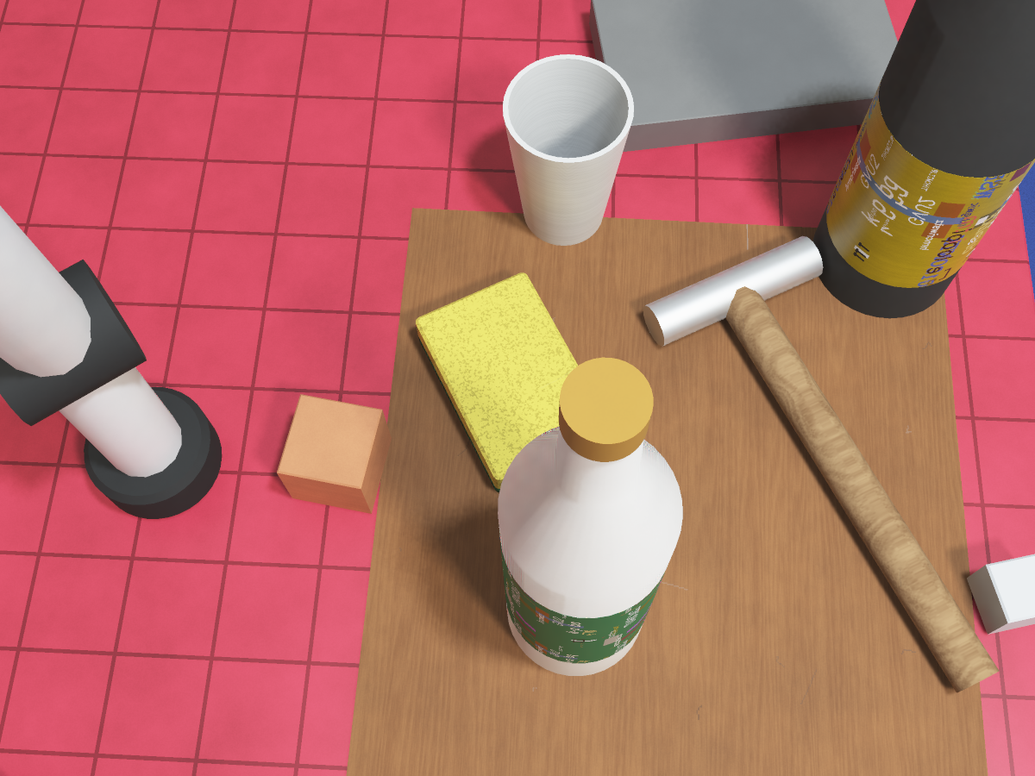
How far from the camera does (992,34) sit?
1.634 ft

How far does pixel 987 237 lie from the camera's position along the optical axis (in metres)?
0.739

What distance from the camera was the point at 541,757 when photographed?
0.617 metres

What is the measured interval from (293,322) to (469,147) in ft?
0.550

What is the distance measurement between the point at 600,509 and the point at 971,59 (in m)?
0.266

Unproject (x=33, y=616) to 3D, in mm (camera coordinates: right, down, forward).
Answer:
(-271, 128, 651)

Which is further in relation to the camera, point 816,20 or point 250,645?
point 816,20

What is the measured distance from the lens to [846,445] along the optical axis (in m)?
0.657

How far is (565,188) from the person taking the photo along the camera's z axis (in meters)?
0.664

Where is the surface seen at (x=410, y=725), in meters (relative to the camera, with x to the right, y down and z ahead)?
(-0.058, 0.181, 0.624)

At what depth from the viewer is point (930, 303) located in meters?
0.713

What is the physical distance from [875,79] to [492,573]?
1.323ft

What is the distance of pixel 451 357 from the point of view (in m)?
0.680

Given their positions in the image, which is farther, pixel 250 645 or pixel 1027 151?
pixel 250 645

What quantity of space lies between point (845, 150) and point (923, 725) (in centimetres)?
36.7

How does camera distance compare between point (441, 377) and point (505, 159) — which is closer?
point (441, 377)

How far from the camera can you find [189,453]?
25.61 inches
